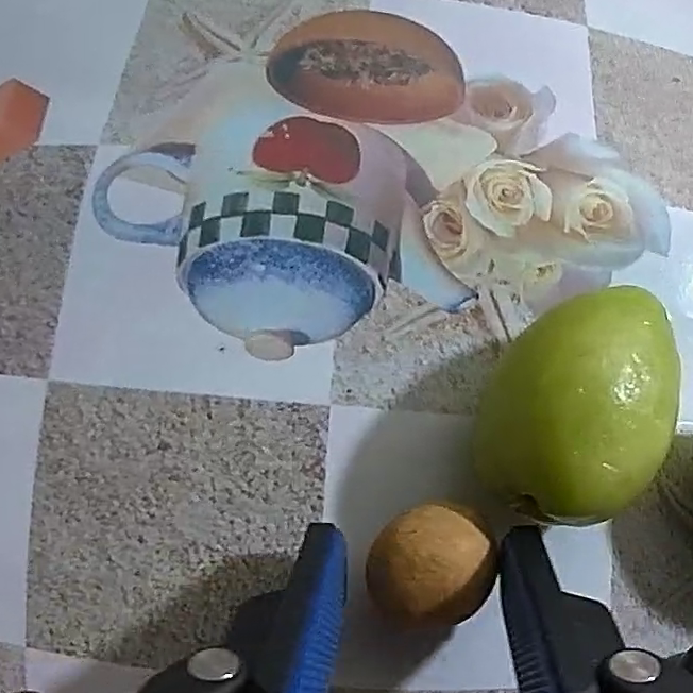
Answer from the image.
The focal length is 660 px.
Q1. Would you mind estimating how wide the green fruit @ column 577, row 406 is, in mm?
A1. 39 mm

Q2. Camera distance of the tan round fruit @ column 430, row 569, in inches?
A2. 4.5 in

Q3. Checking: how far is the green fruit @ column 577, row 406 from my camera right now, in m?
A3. 0.115 m

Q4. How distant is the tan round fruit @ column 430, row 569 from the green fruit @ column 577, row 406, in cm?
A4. 4.0 cm

